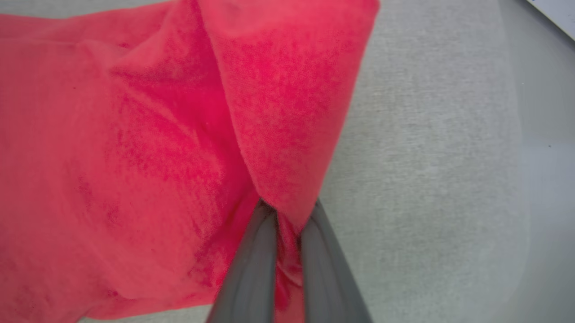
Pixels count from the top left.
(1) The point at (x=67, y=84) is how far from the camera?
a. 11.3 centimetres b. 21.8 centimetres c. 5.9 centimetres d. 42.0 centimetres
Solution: a.
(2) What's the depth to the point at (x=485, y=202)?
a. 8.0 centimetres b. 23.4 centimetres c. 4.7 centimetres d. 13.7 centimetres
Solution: d.
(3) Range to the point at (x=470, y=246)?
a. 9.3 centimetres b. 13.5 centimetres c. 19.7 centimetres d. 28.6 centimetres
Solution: b.
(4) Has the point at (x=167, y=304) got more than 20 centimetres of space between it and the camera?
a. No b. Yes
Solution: a.
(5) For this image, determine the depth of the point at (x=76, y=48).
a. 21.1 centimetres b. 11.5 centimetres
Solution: b.
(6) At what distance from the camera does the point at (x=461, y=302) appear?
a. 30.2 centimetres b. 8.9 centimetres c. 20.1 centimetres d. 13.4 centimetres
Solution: d.
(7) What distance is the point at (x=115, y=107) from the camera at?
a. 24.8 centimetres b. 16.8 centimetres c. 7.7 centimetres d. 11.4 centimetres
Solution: d.
